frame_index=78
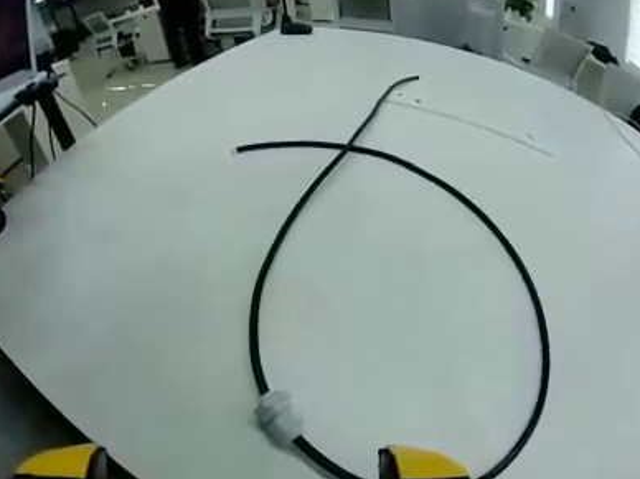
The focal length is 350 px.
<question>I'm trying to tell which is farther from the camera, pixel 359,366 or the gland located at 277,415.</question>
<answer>pixel 359,366</answer>
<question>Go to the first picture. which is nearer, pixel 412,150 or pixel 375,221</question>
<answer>pixel 375,221</answer>
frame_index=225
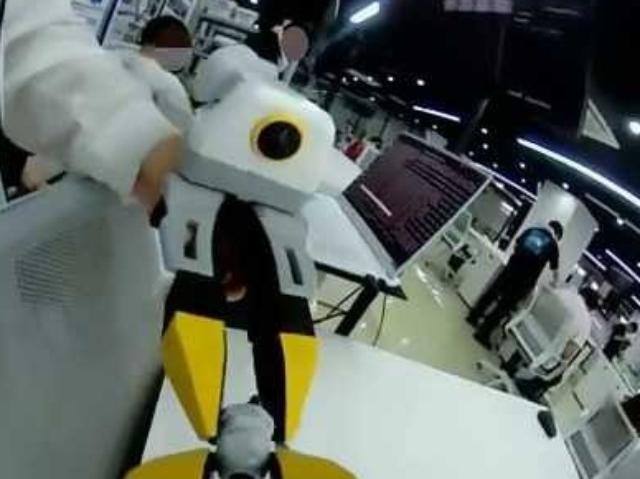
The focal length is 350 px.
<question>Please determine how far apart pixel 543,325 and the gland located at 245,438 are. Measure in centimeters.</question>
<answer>288.8 cm</answer>
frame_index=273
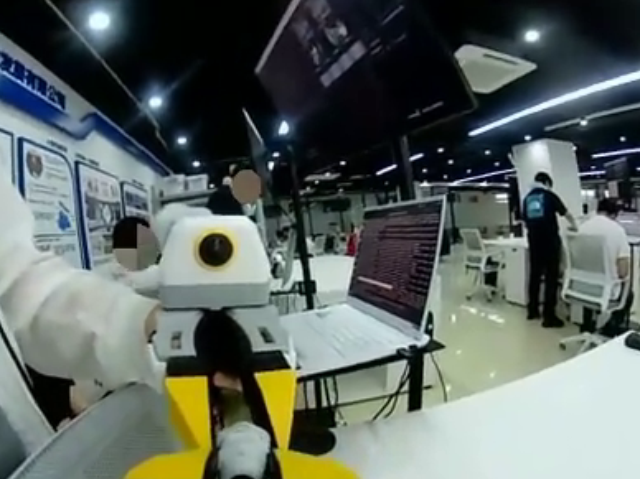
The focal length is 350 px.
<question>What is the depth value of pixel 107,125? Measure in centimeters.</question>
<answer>282.9 cm</answer>
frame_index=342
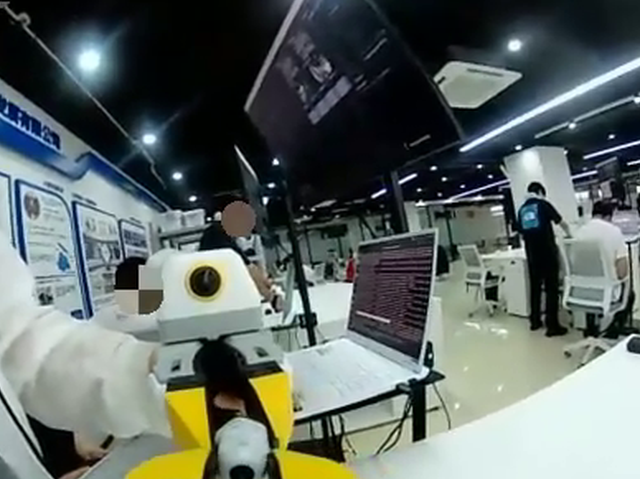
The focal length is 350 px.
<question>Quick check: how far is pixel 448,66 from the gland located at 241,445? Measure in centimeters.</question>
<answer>321.9 cm</answer>
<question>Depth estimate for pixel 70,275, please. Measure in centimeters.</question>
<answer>199.5 cm</answer>
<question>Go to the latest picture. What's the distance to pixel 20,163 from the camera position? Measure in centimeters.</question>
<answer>157.6 cm</answer>
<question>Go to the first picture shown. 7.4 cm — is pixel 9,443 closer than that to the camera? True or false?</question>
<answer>false</answer>
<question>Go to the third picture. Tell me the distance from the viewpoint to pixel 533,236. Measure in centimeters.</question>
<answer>307.8 cm</answer>
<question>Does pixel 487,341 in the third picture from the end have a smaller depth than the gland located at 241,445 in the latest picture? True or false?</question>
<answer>false</answer>
